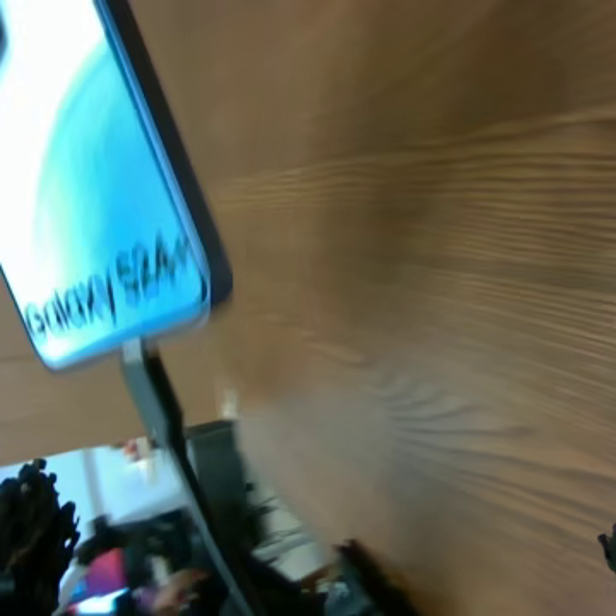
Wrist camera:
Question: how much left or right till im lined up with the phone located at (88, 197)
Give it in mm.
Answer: left 56 millimetres

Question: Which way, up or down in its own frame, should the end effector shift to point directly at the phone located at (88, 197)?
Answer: up

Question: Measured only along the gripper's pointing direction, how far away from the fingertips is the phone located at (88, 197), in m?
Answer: approx. 0.043 metres

